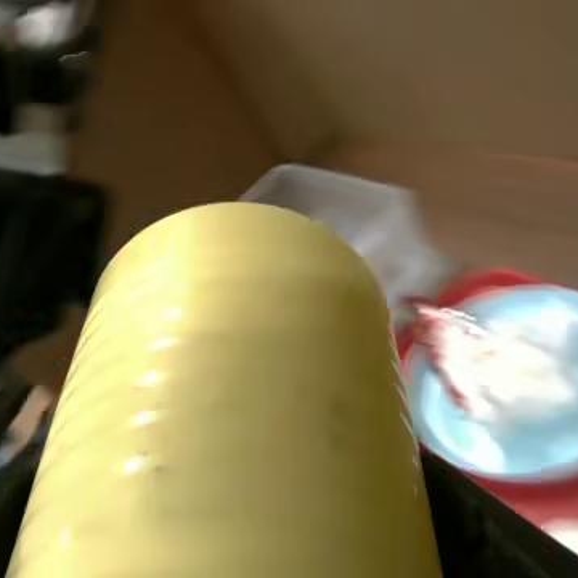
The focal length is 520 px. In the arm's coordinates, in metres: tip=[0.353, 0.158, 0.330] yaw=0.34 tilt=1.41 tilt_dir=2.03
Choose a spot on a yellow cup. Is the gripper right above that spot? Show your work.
Yellow cup: pixel (230, 471)
Where the gripper would land: (226, 479)
Gap right in the image ≈ 0.012 m
Gap up in the image ≈ -0.013 m
Image right, in the arm's axes = (cos(yaw), sin(yaw)) = (cos(0.34), sin(0.34)) = (0.943, 0.333)
Image up, in the arm's axes = (-sin(yaw), cos(yaw)) = (-0.333, 0.943)
Move = gap right * image right + gap up * image up = 0.012 * (0.943, 0.333) + (-0.013) * (-0.333, 0.943) = (0.016, -0.008) m
Goal = tip + move = (0.353, 0.158) + (0.016, -0.008) = (0.369, 0.150) m
Distance to move = sqrt(0.016^2 + (-0.008)^2) = 0.018 m
Lined up (within 0.02 m)? 0.018 < 0.02, so yes
